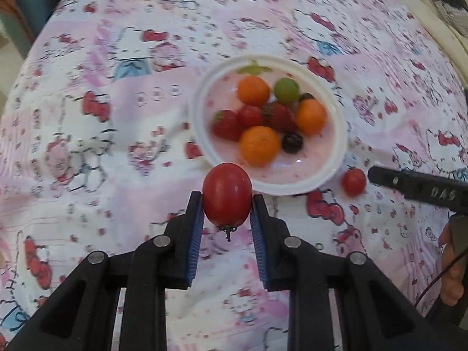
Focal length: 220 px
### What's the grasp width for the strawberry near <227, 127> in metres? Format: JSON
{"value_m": 0.034}

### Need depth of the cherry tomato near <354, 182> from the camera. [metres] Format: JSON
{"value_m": 0.224}

